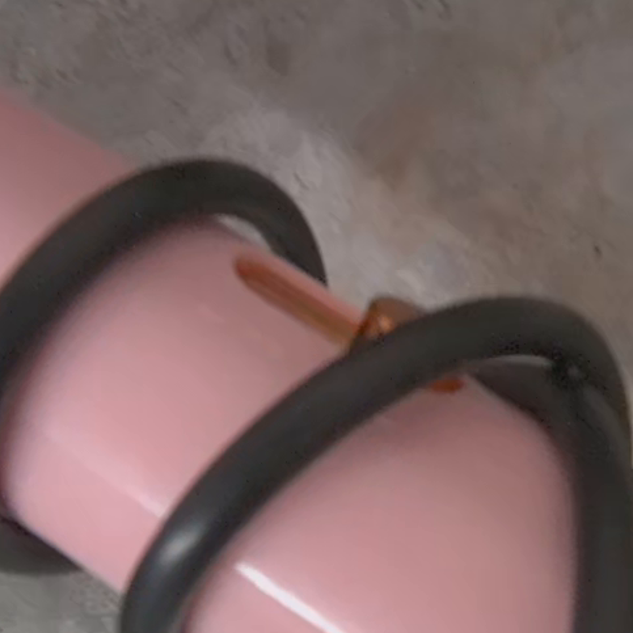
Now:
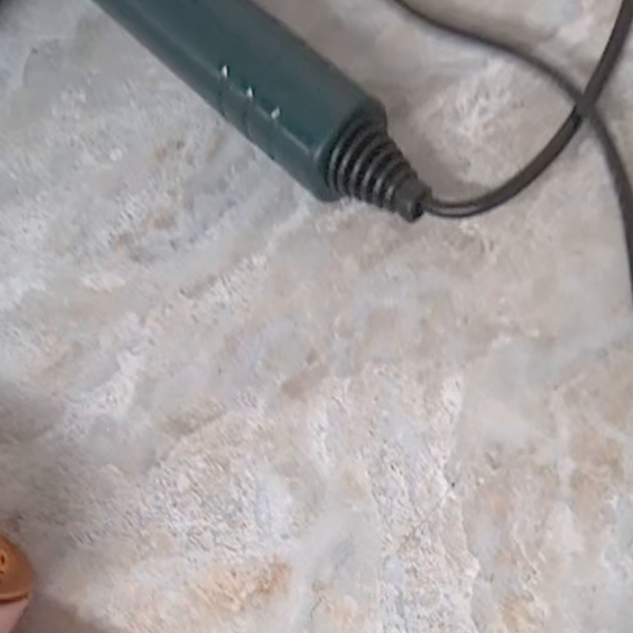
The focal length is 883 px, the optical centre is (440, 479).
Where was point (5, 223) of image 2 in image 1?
out of view
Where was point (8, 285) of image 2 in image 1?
out of view
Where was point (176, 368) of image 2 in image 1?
out of view
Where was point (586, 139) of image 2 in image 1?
out of view
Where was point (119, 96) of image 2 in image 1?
out of view
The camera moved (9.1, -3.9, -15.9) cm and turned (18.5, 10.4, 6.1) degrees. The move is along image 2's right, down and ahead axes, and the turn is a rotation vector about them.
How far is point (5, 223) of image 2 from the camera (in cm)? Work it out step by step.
Same point in image 1: out of view, so can't triangulate
Estimated depth ≈ 33.5 cm
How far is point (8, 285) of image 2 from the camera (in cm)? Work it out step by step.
Same point in image 1: out of view, so can't triangulate
Estimated depth ≈ 33.1 cm
